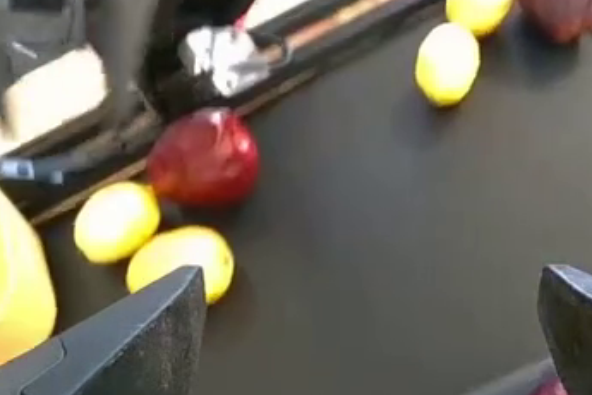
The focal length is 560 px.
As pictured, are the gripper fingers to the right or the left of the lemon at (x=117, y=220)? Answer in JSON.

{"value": "right"}

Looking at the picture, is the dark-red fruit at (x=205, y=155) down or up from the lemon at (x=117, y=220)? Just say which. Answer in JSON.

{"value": "up"}

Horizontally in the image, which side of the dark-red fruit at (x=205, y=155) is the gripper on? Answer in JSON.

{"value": "right"}

